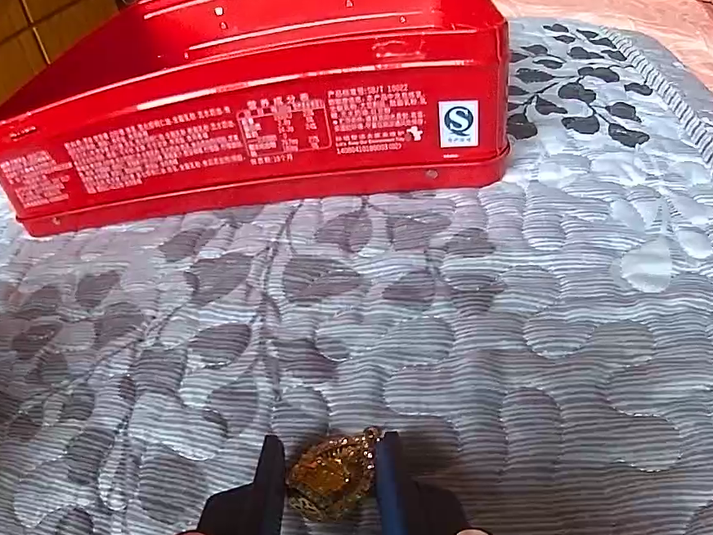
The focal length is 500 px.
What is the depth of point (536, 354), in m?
0.141
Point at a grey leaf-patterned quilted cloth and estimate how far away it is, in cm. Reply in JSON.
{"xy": [622, 343], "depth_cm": 13.6}
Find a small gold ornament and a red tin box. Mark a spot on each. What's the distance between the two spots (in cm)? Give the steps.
Small gold ornament: at (331, 477), depth: about 12.0 cm
Red tin box: at (345, 74), depth: about 16.4 cm
Offset in the image plane: about 12.6 cm
Depth offset = 16.4 - 12.0 = 4.4 cm
Distance = sqrt(offset in the image plane^2 + depth offset^2) = sqrt(12.6^2 + 4.4^2) = 13.3 cm
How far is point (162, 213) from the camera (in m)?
0.220
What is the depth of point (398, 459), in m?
0.105
